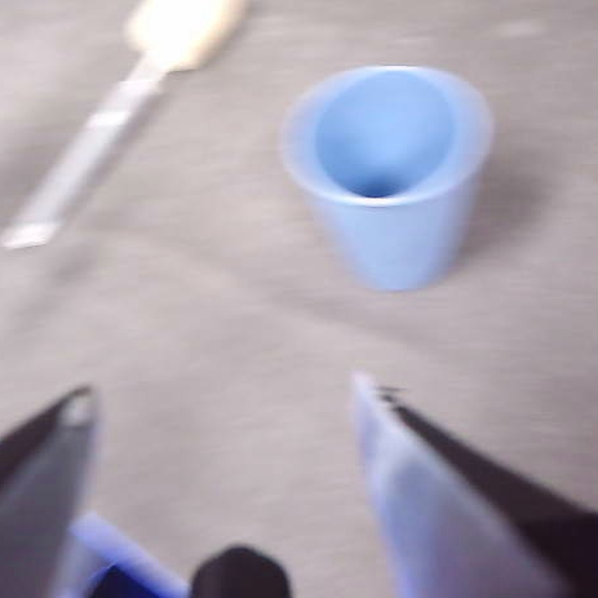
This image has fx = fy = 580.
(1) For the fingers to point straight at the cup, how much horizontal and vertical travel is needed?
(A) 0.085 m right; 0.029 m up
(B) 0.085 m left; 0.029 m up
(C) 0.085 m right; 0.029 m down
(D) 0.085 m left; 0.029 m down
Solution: (A) 0.085 m right; 0.029 m up
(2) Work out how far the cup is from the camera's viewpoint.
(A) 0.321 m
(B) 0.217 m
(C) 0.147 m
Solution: (A) 0.321 m
